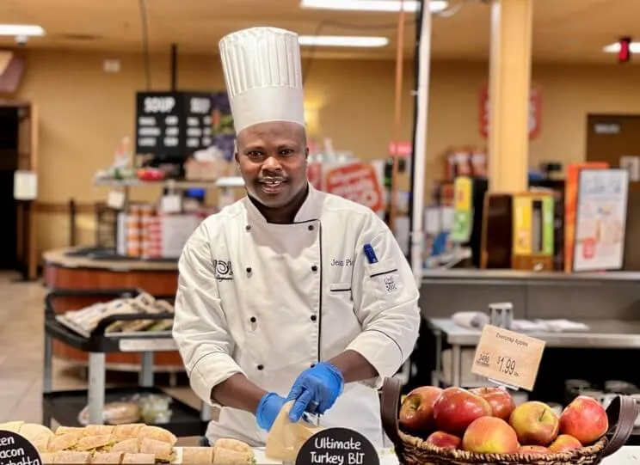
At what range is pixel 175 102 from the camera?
7.45m

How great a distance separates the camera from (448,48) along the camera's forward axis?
37.2ft

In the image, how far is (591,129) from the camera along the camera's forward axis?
10.4m

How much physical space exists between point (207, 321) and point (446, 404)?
2.34 ft

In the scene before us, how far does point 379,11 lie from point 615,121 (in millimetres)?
3183

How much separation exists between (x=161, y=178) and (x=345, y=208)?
470cm

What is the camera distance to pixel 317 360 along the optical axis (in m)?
2.24

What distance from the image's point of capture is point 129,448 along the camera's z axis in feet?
5.74

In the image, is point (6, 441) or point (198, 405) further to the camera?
point (198, 405)

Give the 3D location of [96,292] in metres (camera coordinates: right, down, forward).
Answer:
(-1.16, 0.31, 4.48)

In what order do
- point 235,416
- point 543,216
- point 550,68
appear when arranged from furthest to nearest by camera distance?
point 550,68 > point 543,216 > point 235,416

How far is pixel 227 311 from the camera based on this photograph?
7.35 feet

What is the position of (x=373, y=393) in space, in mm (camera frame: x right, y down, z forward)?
(145, 434, 2330)

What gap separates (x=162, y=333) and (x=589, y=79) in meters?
5.66

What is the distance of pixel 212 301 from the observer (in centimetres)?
221

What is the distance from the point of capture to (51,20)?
7387mm

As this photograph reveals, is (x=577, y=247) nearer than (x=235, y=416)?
No

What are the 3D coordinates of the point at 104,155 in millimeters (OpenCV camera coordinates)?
(-3170, -1139, 12711)

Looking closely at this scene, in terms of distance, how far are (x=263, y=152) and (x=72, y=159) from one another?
1117 cm

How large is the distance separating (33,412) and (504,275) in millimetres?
2611

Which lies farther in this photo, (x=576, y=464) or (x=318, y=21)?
(x=318, y=21)

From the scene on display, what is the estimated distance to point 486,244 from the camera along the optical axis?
15.4 ft

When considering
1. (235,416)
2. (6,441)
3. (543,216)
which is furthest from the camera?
(543,216)
